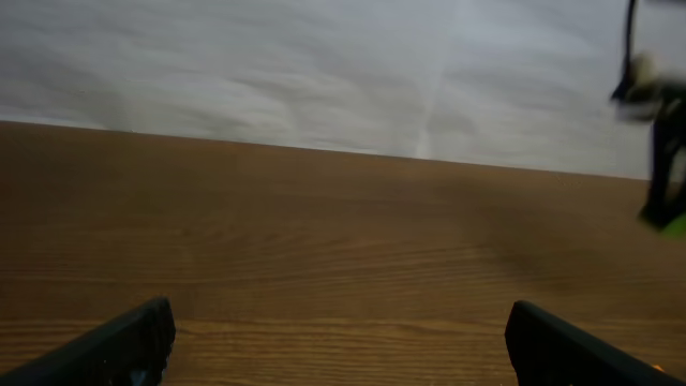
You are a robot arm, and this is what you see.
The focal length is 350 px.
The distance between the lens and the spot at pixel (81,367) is 7 centimetres.
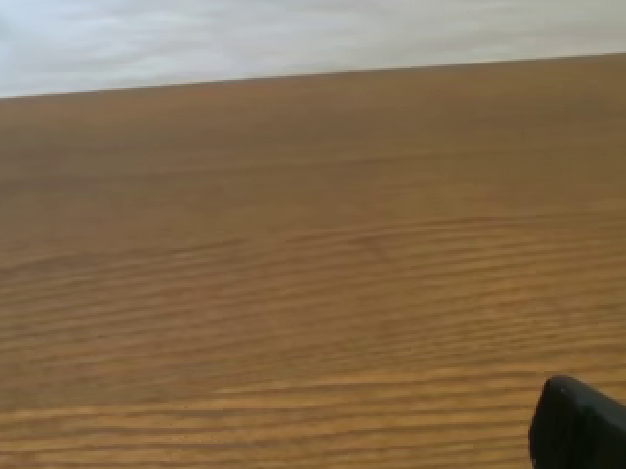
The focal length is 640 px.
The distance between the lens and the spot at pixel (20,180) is 46 centimetres.
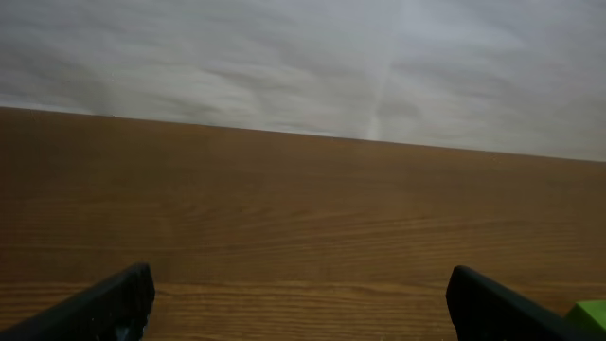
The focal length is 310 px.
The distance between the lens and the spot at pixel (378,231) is 41 centimetres.
